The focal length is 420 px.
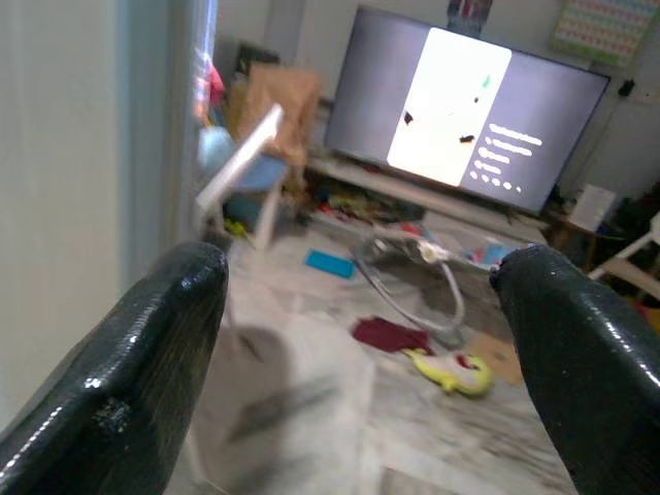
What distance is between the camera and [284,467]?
91.0 cm

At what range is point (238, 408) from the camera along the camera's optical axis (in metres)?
1.00

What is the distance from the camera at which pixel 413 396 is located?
1.18 m

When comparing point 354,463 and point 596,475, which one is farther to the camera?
point 354,463

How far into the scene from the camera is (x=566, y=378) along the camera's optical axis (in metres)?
0.07

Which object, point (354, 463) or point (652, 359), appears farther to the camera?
point (354, 463)

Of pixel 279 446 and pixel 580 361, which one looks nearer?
pixel 580 361

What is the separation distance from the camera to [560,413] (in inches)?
3.02

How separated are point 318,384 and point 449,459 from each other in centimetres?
37.7

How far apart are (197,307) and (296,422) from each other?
103.2cm

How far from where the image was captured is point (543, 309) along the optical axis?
80mm

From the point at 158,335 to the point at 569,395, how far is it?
0.07m

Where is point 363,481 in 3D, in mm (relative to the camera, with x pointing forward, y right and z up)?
(927, 76, -537)

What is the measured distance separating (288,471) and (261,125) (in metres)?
0.73

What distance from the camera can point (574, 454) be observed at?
0.244 feet

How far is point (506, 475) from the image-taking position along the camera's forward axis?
101.8 centimetres

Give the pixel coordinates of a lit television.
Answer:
[464,103]

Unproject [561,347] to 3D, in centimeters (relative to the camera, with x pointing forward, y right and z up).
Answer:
(7.4, 4.2, -1.9)
